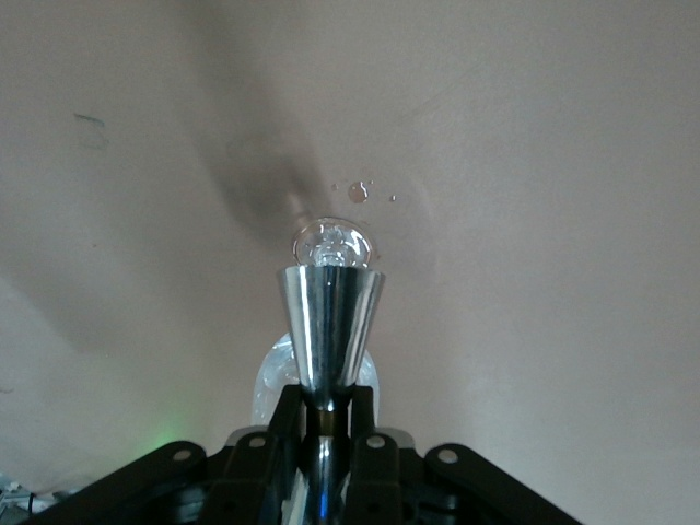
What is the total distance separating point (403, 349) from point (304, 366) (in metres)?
0.321

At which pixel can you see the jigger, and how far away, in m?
(328, 329), 0.144 m

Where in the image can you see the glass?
(330, 244)

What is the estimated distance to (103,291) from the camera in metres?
0.410

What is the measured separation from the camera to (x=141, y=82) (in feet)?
0.926

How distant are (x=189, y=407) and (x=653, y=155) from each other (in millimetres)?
554

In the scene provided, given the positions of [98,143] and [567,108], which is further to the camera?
[98,143]

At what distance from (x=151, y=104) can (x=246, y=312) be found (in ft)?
0.686

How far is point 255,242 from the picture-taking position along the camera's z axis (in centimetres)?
36.7

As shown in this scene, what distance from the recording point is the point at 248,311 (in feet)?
1.388

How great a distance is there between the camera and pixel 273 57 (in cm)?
27.0

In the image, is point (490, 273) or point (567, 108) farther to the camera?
point (490, 273)

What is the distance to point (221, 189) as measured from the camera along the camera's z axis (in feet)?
1.095

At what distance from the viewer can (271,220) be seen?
352 millimetres

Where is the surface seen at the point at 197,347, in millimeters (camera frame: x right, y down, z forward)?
(-171, 88, 462)

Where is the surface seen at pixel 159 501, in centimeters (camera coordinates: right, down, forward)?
(-4.8, 5.8, 10.4)

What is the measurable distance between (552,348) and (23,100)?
0.511 metres

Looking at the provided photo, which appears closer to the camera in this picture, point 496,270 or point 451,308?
point 496,270

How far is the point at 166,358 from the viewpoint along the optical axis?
47.5 centimetres
